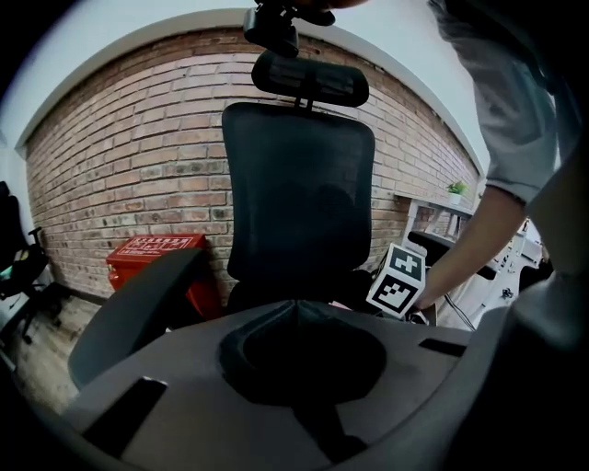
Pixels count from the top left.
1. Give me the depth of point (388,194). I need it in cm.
69.7
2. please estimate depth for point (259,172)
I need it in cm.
36.4
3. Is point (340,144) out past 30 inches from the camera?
No.
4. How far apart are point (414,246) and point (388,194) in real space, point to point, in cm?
32.5
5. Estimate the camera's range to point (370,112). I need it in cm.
50.7
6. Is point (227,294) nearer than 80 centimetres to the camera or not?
Yes.
